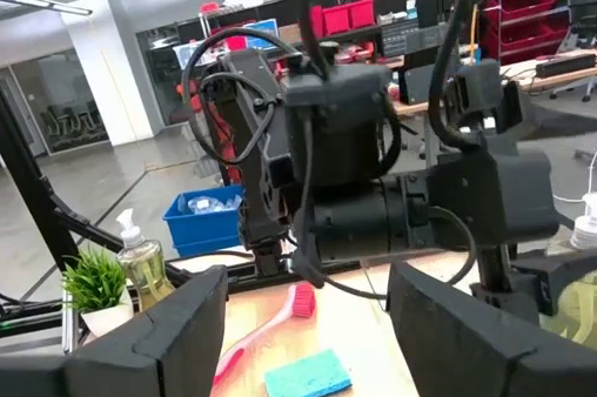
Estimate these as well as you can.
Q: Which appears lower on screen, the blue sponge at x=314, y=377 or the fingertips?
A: the blue sponge at x=314, y=377
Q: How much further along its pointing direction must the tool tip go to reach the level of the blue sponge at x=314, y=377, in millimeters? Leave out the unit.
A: 287
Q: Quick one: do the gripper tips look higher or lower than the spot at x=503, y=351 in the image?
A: higher
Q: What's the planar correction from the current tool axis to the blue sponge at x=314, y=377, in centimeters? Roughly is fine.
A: 5 to the right, 31 down
